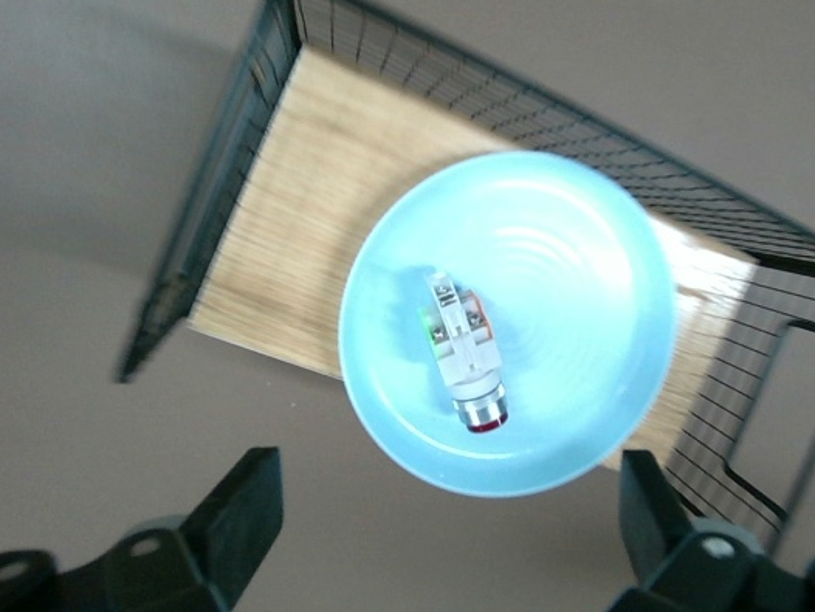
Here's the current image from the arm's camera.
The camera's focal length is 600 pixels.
Teleop here, how wide is the plate at (533,231) so I can set the jaws?
(A) 84.6 centimeters
(B) 38.9 centimeters
(C) 17.9 centimeters
C
From the camera, how far is the plate at (533,231)?
(A) 3.0 centimeters
(B) 6.7 centimeters
(C) 32.1 centimeters
(D) 14.6 centimeters
C
